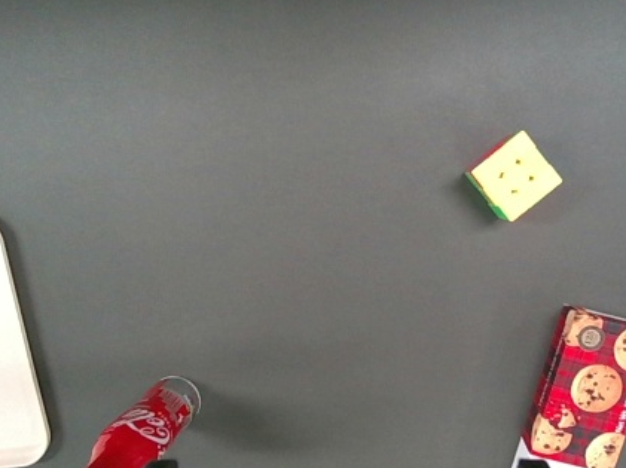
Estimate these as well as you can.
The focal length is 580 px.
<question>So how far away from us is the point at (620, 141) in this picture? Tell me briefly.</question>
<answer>About 517 mm.</answer>
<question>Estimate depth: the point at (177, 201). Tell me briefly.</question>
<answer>Roughly 575 mm.</answer>
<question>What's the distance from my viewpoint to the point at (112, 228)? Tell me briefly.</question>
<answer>Its depth is about 587 mm.</answer>
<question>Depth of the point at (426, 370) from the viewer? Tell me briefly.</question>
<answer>562 mm, roughly.</answer>
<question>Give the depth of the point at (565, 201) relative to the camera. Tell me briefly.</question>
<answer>Depth: 528 mm.</answer>
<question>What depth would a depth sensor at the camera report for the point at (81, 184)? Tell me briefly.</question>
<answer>Approximately 586 mm.</answer>
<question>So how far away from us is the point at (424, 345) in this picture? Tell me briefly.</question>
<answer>I'd estimate 560 mm.</answer>
